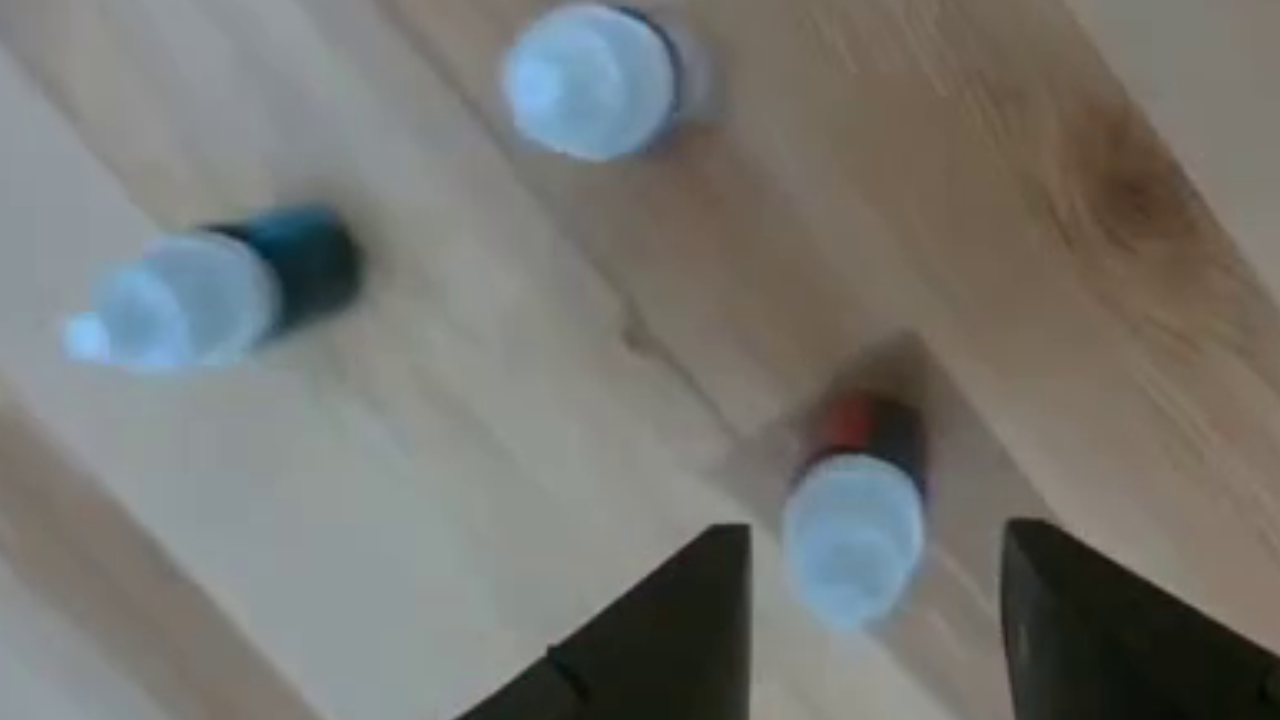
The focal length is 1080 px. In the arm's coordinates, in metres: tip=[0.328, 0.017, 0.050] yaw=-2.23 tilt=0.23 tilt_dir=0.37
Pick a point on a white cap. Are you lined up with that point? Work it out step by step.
White cap: pixel (857, 499)
Where the gripper would land: (909, 504)
Offset right in the picture ~ -0.007 m
Offset up in the picture ~ 0.001 m
Picture right, in the arm's axes = (cos(yaw), sin(yaw)) = (cos(-2.23), sin(-2.23)) = (-0.612, -0.790)
Picture up, in the arm's axes = (-sin(yaw), cos(yaw)) = (0.790, -0.612)
Move = offset right * picture right + offset up * picture up = -0.007 * (-0.612, -0.790) + 0.001 * (0.790, -0.612) = (0.005, 0.005) m
New position = tip + move = (0.328, 0.017) + (0.005, 0.005) = (0.333, 0.022) m
Length of the move = sqrt(0.005**2 + 0.005**2) = 0.007 m
Lined up (within 0.02 m)? 0.007 < 0.02, so yes
